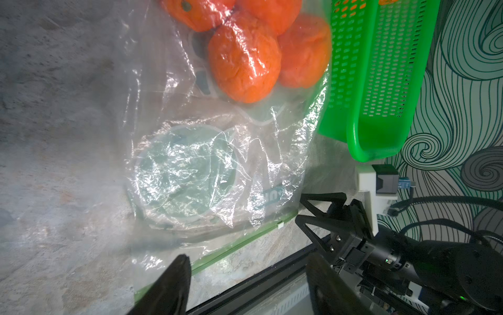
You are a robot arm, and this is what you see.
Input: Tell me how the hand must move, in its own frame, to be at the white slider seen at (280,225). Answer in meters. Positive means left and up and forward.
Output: -0.057, -0.149, 0.167
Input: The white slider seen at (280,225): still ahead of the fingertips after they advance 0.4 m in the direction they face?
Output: Nope.
